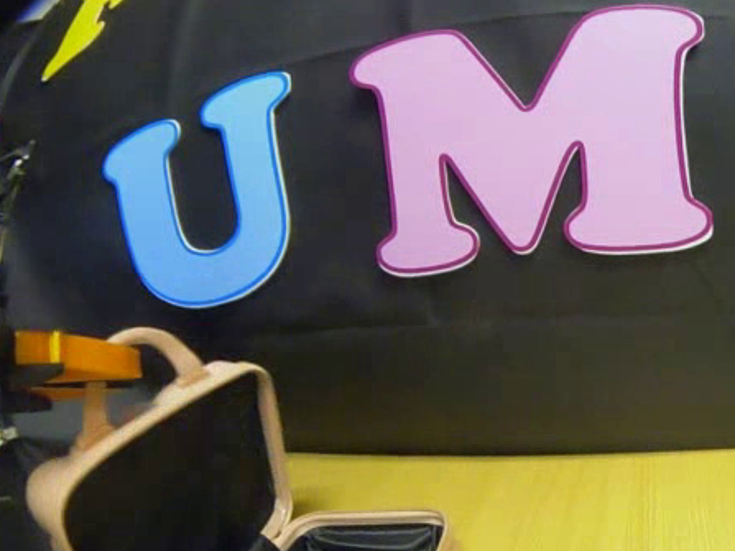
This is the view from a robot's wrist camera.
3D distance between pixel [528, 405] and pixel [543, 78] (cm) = 44.8
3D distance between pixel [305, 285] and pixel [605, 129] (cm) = 40.6
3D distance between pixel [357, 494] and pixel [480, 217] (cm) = 47.8
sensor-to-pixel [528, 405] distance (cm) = 63.2
